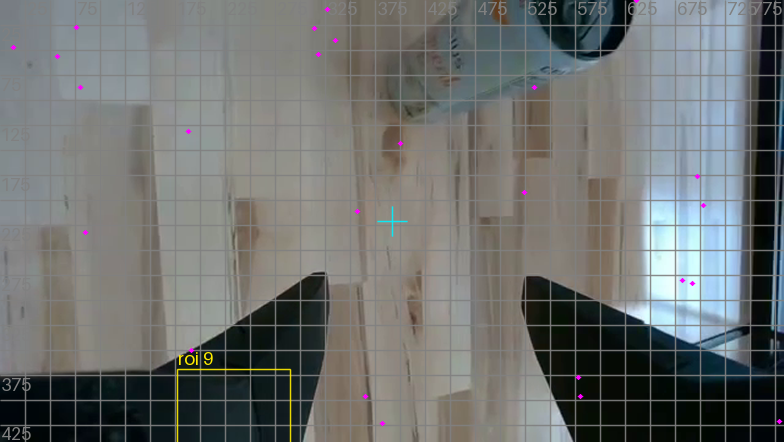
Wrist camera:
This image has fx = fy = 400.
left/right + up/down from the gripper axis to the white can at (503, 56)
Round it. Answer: 0.04 meters to the right and 0.06 meters up
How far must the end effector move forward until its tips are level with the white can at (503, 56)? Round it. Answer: 0.10 meters
